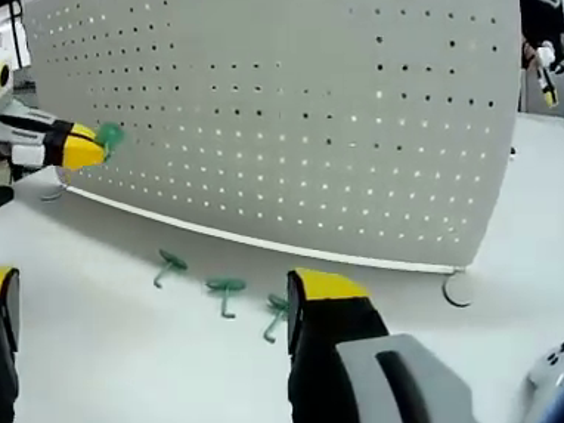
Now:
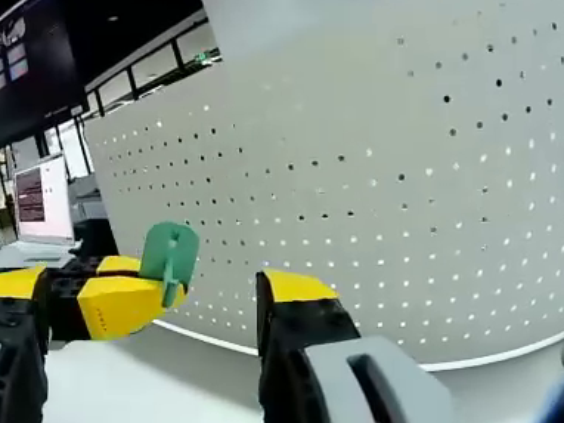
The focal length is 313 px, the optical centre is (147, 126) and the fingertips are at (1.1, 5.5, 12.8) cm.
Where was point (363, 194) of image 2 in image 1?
[272, 99]
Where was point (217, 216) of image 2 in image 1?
[145, 102]
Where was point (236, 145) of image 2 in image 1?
[167, 41]
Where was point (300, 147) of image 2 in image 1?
[221, 50]
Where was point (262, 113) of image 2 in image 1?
[191, 10]
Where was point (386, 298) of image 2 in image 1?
[285, 194]
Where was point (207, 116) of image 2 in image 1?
[137, 5]
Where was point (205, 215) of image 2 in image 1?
[135, 101]
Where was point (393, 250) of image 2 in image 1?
[293, 152]
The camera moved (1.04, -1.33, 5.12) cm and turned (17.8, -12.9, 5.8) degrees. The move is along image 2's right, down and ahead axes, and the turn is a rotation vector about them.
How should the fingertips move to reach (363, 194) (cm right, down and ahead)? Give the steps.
In image 1: (272, 99)
Lens distortion: too large to triangulate
Depth by eye ≈ 21.5 cm
Right of the camera ≈ 18.3 cm
Down from the camera ≈ 5.7 cm
Offset = (right, down, depth) − fingertips = (18.3, 5.7, 21.5) − (1.1, 5.5, 12.8) = (17.2, 0.2, 8.7) cm
Between the fingers? no
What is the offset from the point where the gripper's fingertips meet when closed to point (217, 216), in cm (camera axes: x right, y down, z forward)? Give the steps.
In image 1: (145, 102)
Lens distortion: too large to triangulate
Depth by eye ≈ 34.2 cm
Right of the camera ≈ 8.0 cm
Down from the camera ≈ 10.3 cm
Offset = (right, down, depth) − fingertips = (8.0, 10.3, 34.2) − (1.1, 5.5, 12.8) = (6.9, 4.8, 21.4) cm
Between the fingers? no
